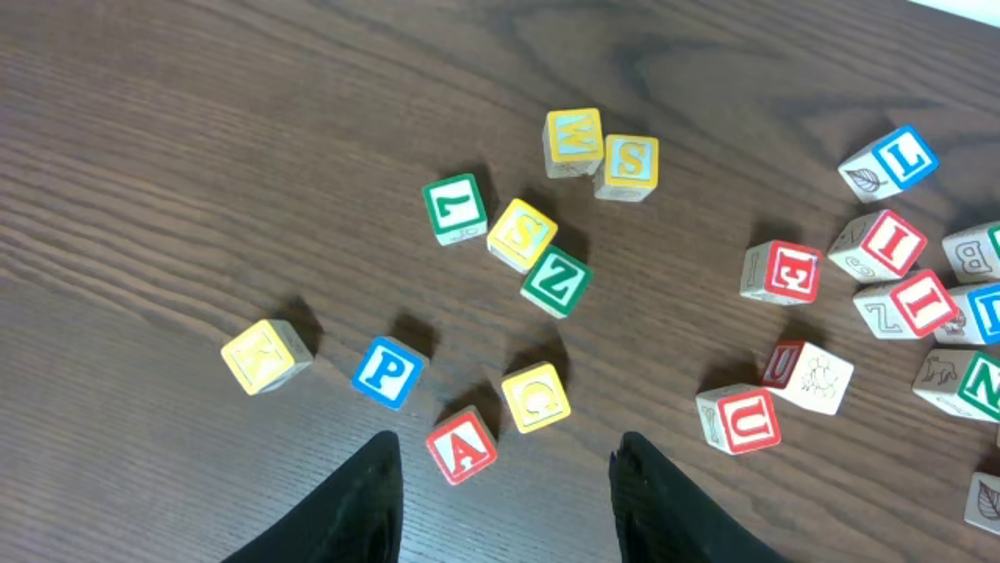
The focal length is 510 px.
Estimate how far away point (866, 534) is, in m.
0.30
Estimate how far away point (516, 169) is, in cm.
31.8
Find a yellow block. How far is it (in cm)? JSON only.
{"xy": [533, 388], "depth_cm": 27.2}
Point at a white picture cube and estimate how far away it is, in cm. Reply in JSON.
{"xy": [807, 376], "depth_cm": 27.6}
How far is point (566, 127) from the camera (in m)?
0.29
